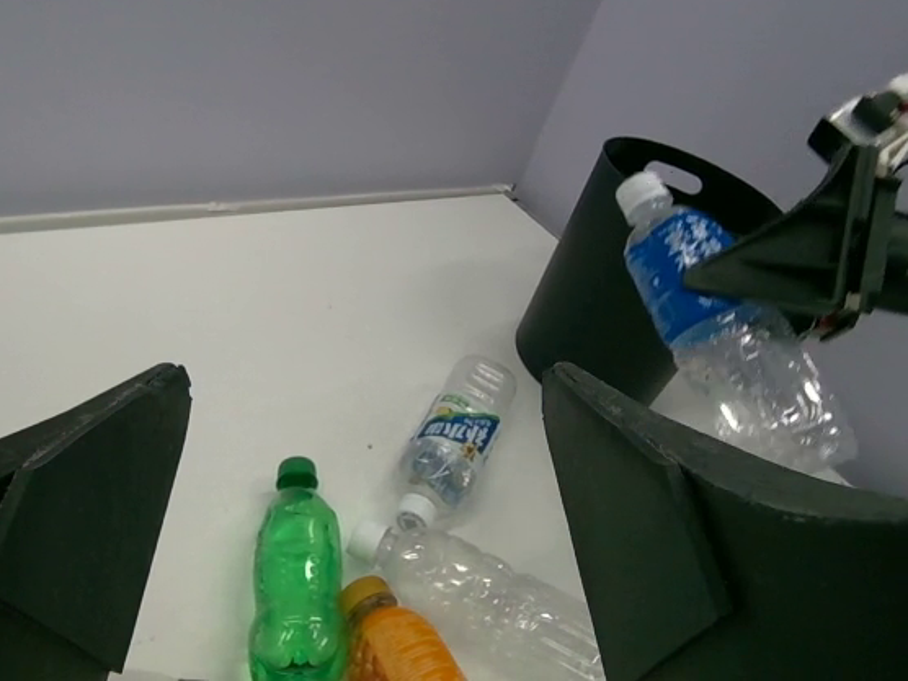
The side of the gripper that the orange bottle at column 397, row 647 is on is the right.
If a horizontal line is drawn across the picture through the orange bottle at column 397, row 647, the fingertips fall above it.
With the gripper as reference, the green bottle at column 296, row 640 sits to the left.
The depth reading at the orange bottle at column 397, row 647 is 0.38 m.
